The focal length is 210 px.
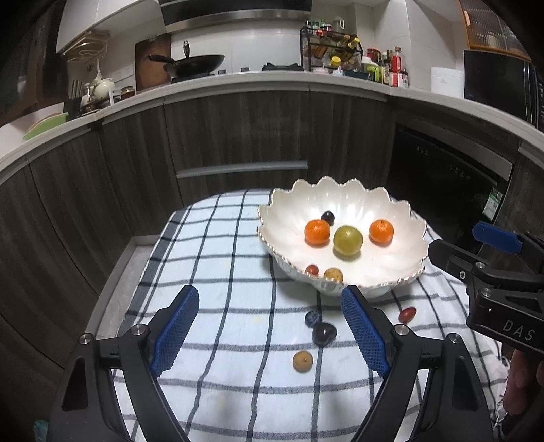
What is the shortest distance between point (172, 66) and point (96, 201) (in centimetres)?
71.7

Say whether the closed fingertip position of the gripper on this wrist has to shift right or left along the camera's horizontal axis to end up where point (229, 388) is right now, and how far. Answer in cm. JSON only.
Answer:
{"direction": "left", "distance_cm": 4.1}

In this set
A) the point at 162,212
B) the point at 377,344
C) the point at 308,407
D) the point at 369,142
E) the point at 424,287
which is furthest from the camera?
the point at 162,212

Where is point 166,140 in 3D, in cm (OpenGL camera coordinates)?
(-43.0, 37.8, -73.9)

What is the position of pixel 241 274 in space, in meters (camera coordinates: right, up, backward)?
(-0.042, -0.065, -0.305)

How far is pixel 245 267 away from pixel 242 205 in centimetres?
18.8

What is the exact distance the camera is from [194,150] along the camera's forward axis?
78.5cm

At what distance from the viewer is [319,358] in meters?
0.198

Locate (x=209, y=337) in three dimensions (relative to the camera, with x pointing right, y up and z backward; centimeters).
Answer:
(-7.2, -12.7, -22.1)

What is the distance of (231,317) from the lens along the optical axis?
24.7 cm

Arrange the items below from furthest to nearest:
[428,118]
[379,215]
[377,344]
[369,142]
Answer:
[369,142] → [428,118] → [379,215] → [377,344]

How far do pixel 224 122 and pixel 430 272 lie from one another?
81.0 cm

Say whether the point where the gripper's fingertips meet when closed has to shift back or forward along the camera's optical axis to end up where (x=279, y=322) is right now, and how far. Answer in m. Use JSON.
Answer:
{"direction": "forward", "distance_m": 0.110}

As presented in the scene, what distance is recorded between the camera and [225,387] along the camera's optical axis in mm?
171

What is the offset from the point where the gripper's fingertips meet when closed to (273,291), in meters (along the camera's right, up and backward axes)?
(0.005, -0.048, -0.149)

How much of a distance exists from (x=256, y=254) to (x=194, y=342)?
173 millimetres

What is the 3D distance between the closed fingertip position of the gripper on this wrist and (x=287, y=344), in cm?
13.0

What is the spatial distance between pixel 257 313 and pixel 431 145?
2.508 feet

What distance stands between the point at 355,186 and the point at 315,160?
49.9 cm

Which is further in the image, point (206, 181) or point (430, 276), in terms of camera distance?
point (206, 181)

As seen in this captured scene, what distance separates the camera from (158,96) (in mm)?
603

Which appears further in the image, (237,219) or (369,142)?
(369,142)

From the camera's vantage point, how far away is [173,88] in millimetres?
595

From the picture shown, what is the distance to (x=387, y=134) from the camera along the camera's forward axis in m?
0.776

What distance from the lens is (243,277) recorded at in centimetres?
30.1

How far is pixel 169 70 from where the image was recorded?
71.2 cm
